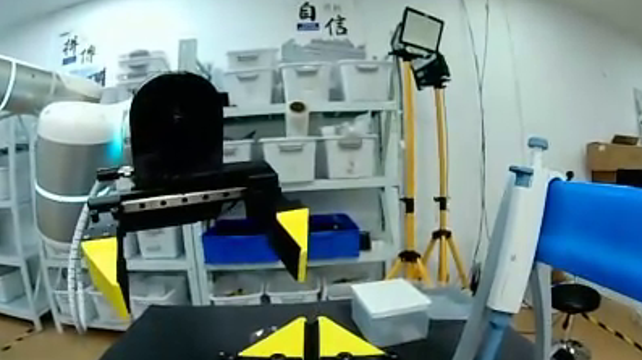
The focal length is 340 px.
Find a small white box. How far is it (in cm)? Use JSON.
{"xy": [351, 152], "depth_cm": 179.0}
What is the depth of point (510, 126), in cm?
239.7
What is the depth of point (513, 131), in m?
2.403
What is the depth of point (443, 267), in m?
1.960
